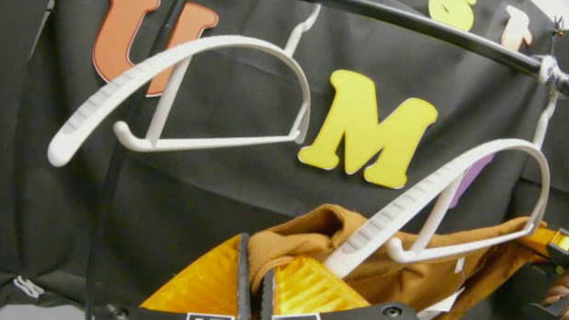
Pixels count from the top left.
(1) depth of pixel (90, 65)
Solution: 0.543 metres.
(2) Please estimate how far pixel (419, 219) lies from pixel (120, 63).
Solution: 0.883 metres.
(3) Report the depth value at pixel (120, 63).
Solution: 0.552 metres.
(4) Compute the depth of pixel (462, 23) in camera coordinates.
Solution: 0.629 metres.
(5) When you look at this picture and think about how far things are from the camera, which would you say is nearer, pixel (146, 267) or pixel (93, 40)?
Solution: Pixel (93, 40).
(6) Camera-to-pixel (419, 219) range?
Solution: 0.766 metres.
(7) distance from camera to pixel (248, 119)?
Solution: 0.649 metres.
